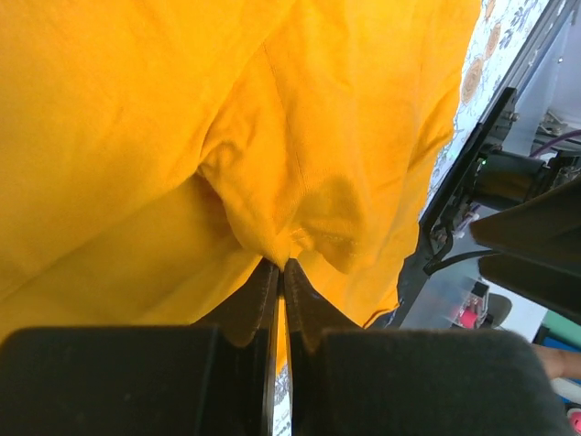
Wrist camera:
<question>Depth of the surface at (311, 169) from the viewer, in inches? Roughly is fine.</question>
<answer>The depth is 5 in.</answer>
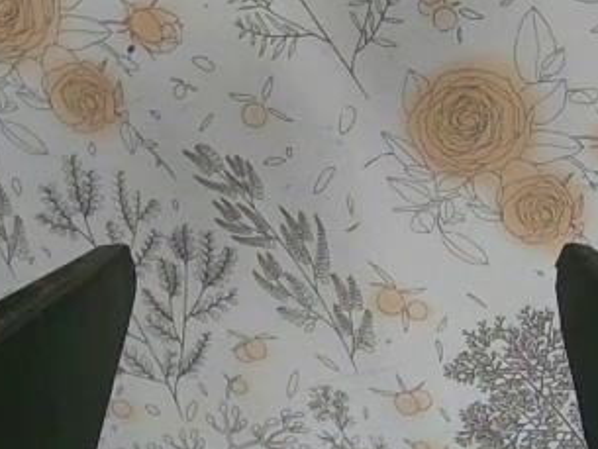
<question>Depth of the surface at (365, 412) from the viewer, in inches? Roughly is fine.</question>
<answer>The depth is 13 in.</answer>
